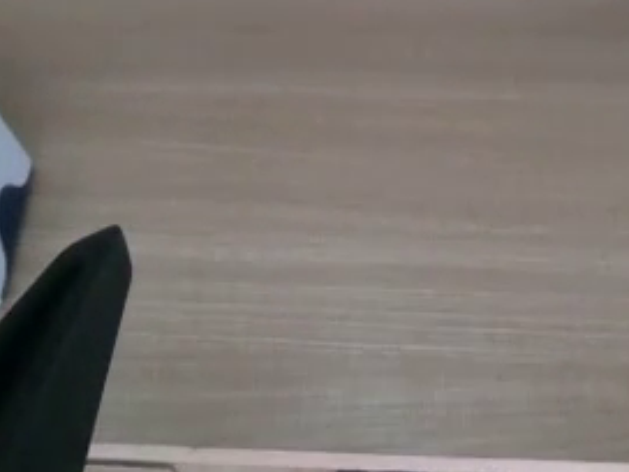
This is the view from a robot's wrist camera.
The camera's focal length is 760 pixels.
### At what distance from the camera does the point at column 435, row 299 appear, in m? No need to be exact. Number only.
0.45

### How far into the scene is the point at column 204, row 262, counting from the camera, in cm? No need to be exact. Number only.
47

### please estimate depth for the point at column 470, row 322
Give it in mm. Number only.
439

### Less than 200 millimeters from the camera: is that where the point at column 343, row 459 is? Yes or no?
No

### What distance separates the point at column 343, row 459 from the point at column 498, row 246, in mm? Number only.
164

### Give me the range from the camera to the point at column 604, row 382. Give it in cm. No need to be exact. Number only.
42

